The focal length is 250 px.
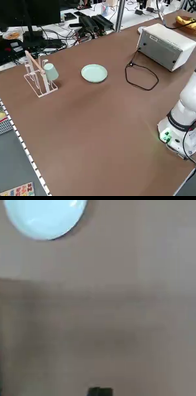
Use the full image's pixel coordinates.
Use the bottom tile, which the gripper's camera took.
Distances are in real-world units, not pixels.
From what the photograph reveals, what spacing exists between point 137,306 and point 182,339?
0.358 feet

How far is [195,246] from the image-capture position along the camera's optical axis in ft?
1.49

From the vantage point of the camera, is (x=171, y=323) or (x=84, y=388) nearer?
(x=171, y=323)

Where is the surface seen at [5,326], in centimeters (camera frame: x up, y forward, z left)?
(-6.9, 59.8, 21.5)

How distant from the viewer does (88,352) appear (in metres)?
0.55

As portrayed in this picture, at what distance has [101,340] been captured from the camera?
1.749 feet

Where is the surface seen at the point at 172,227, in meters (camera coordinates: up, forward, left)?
(0.130, 0.461, -0.139)

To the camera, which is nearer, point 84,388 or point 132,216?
point 132,216

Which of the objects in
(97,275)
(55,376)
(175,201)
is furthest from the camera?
(55,376)

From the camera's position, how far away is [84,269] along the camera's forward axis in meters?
0.52

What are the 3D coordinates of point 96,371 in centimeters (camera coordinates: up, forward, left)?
(-16.1, 54.4, 0.4)

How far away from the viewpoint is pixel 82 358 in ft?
1.82

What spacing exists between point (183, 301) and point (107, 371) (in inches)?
8.61

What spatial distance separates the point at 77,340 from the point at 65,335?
0.03 meters

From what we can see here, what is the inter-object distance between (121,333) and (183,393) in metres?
0.18

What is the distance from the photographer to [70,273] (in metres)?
0.53

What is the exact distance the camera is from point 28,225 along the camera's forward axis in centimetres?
53.5

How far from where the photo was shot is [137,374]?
1.695ft

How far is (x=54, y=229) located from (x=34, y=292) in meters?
0.14

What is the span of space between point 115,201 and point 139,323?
0.24 m

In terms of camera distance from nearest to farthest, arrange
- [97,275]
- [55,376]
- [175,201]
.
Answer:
[175,201]
[97,275]
[55,376]

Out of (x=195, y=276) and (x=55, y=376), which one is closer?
(x=195, y=276)

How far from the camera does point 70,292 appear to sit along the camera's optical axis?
1.770 ft
